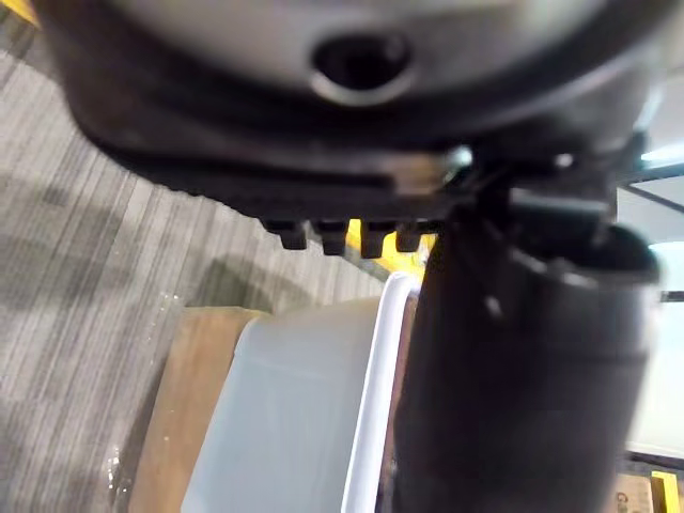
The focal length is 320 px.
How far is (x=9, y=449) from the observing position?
471 mm

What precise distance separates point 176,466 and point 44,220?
19.40 inches

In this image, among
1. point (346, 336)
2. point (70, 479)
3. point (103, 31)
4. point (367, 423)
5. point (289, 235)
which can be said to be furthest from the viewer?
point (70, 479)

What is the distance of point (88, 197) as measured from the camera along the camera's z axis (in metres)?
0.58

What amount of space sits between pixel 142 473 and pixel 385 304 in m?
0.62

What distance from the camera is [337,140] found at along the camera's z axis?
0.148 ft

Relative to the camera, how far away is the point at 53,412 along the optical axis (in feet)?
1.71

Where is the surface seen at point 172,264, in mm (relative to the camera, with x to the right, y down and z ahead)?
(-399, -20, 695)

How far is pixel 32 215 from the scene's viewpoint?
1.691 feet

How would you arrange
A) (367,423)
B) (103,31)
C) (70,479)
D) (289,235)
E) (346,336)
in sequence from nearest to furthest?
(103,31), (289,235), (367,423), (346,336), (70,479)

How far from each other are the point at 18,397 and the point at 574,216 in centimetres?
73.9

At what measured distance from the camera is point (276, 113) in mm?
43

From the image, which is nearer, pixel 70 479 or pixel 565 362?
pixel 565 362

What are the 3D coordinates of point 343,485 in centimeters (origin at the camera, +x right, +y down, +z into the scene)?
(-1.3, 22.7, 34.2)

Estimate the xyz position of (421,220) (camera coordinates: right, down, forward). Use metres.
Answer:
(0.017, -0.014, 0.081)

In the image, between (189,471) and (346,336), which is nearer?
(346,336)

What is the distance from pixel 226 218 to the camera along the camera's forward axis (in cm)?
80.9

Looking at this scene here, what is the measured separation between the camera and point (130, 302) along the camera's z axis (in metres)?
0.63

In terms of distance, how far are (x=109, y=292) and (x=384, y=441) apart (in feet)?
1.87

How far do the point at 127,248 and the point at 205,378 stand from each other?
0.30 m

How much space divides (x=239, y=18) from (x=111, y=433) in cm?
77.4

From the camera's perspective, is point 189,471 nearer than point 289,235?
No

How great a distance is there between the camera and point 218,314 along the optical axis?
0.65 metres
